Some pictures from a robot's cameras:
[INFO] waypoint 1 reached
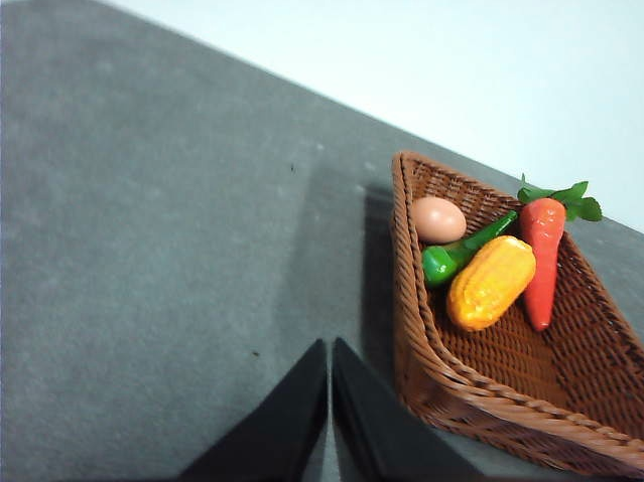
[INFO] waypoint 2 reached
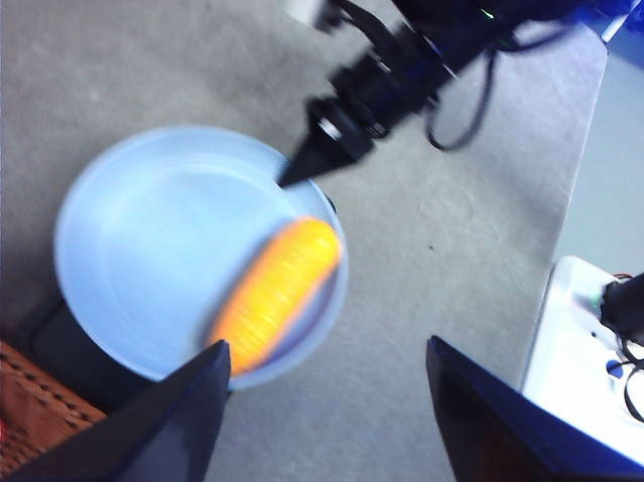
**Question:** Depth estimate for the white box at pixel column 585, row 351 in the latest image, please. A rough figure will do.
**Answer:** 46 centimetres

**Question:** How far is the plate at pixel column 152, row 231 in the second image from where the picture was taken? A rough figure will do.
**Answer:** 38 centimetres

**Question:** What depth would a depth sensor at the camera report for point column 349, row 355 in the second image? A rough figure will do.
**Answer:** 41 centimetres

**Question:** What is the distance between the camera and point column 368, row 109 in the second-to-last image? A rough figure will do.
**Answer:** 73 centimetres

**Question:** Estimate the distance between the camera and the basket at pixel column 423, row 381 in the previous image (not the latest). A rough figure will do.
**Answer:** 24 centimetres

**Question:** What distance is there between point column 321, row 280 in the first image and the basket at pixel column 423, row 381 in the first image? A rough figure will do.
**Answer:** 12 centimetres

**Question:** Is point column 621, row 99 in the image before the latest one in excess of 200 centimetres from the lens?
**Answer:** no

